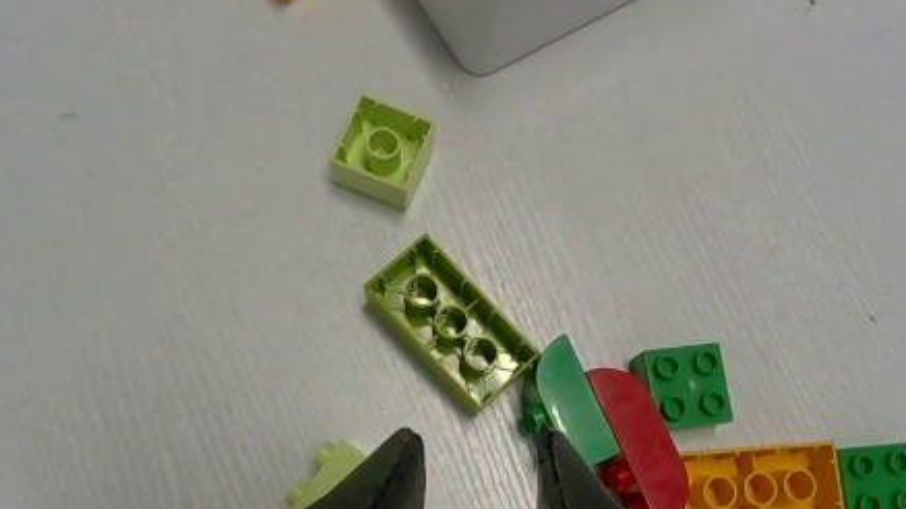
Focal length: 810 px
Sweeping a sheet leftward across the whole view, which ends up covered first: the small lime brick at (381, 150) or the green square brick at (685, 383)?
the green square brick
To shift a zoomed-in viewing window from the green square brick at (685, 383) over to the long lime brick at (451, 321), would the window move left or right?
left
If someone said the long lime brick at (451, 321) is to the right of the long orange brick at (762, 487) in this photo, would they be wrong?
yes
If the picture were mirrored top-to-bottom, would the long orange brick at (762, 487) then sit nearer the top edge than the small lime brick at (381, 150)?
yes
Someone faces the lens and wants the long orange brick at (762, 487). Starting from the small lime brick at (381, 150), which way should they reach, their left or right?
left
